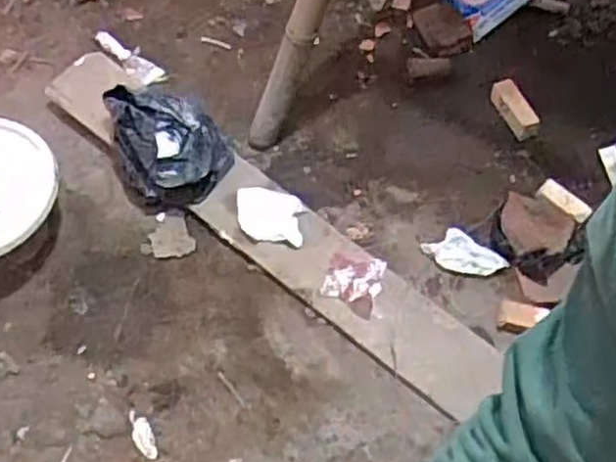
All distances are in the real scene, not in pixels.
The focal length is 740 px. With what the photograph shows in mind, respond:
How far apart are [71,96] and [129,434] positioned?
2.341 feet

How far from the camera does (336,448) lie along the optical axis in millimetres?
1290

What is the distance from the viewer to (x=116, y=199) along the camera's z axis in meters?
1.486

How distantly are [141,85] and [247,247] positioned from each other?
1.527 feet

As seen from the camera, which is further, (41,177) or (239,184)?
(239,184)

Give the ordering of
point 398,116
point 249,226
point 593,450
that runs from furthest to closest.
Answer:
1. point 398,116
2. point 249,226
3. point 593,450

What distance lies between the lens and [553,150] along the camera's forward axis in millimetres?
1520

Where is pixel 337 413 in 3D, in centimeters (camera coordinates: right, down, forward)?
(5.1, 31.5, 131.2)

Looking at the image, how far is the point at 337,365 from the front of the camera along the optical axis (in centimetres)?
134.5

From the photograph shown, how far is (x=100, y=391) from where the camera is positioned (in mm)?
1320

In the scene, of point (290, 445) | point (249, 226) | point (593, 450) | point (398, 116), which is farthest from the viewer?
point (398, 116)

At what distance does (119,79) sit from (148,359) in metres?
0.607

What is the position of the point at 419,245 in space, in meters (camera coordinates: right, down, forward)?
(0.220, 0.027, 1.466)

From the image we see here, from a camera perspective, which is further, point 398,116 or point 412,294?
point 398,116

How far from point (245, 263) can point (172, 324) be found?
0.577 feet

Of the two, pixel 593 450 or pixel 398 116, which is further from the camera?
pixel 398 116

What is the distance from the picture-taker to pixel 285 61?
130.9cm

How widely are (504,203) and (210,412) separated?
69.0 centimetres

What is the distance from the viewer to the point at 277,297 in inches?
55.56

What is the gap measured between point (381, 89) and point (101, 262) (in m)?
0.705

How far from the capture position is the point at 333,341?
4.471ft

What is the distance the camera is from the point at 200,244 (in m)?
1.459

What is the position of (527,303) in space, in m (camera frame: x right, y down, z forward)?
(0.407, 0.134, 1.385)
